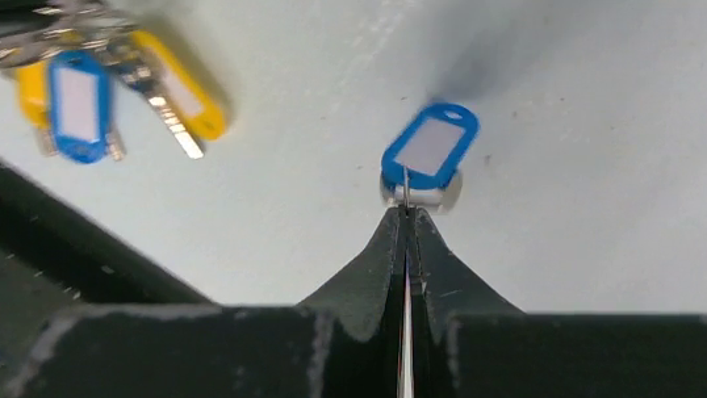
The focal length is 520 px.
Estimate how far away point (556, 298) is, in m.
0.220
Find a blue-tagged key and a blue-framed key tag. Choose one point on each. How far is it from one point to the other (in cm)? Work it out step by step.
Blue-tagged key: at (422, 160), depth ~ 16.2 cm
Blue-framed key tag: at (78, 79), depth ~ 19.4 cm
Difference in the image plane ~ 13.4 cm
Depth difference = 19.4 - 16.2 = 3.2 cm
Straight-line distance = sqrt(difference in the image plane**2 + depth difference**2) = sqrt(13.4**2 + 3.2**2) = 13.8 cm
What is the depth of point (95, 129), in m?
0.202
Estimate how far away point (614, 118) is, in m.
0.189
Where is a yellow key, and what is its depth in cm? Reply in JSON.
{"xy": [203, 116], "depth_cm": 19.8}
